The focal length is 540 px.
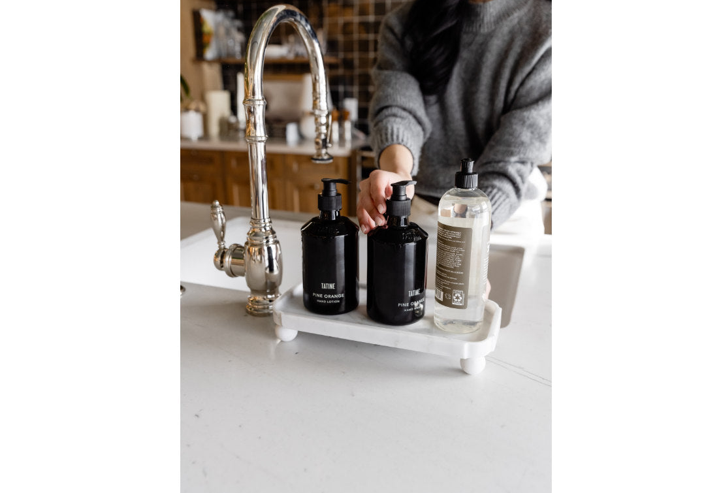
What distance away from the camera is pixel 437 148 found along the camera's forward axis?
140 centimetres

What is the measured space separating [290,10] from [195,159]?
2.73m

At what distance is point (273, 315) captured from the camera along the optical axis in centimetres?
71

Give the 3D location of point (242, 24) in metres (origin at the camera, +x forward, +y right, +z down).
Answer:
(3.66, -0.75, -1.51)

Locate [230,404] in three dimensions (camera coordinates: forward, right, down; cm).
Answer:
(57, -13, 17)

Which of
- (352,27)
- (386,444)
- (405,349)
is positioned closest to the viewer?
(386,444)

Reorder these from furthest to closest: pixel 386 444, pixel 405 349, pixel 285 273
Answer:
pixel 285 273, pixel 405 349, pixel 386 444

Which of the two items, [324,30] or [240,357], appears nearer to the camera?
[240,357]

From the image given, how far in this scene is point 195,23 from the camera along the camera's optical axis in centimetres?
358

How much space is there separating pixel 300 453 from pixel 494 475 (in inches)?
6.8

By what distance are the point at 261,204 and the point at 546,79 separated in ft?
2.48

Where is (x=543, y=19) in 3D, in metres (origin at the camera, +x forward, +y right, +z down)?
(1.19, 0.43, -0.51)

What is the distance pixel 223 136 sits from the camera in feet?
11.5

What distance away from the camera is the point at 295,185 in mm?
3091

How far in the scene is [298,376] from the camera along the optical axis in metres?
0.62

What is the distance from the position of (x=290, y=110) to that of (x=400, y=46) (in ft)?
7.67

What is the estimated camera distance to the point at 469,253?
585 millimetres

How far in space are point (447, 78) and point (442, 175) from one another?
0.24 m

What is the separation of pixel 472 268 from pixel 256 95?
1.15 feet

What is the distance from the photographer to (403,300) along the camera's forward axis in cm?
62

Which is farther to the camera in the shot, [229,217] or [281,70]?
[281,70]

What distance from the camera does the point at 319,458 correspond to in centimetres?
49
